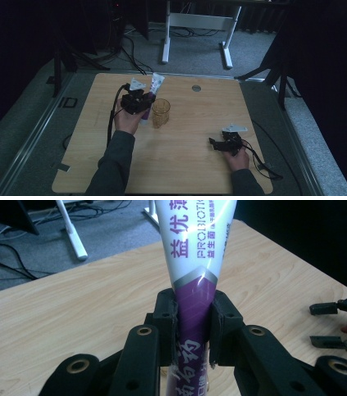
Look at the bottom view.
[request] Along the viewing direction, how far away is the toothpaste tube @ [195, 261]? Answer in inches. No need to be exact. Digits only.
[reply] 3
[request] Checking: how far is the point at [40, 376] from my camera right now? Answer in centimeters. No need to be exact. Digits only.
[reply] 25
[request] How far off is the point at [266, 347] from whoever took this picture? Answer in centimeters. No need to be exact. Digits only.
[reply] 6
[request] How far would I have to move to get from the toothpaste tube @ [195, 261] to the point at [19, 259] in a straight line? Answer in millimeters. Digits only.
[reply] 1648
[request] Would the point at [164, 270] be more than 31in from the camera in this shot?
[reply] no
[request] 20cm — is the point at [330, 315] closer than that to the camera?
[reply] no
